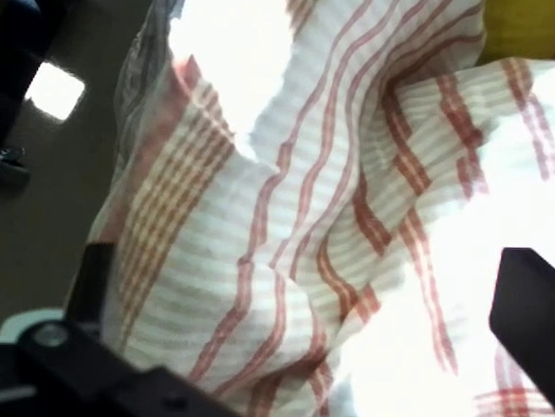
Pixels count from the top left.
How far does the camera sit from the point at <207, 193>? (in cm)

Its depth is about 17.7 cm.

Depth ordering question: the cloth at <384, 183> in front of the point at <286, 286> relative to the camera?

No.

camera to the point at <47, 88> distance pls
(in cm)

Approximately 97.3 cm.

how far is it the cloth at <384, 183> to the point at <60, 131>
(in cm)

Looks like 78.3 cm.

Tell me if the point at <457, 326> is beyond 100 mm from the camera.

Yes.

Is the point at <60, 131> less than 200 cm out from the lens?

Yes.

